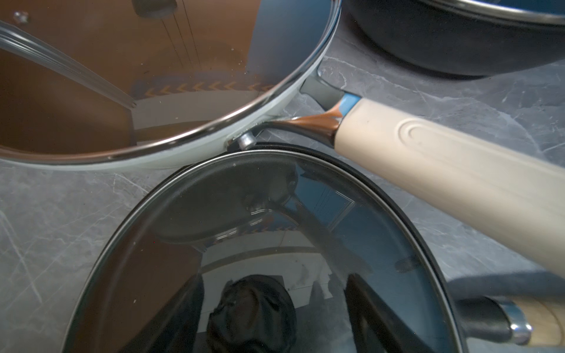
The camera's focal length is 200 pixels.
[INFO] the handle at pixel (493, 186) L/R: right
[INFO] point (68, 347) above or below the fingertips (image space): below
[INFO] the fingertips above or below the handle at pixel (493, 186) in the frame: below
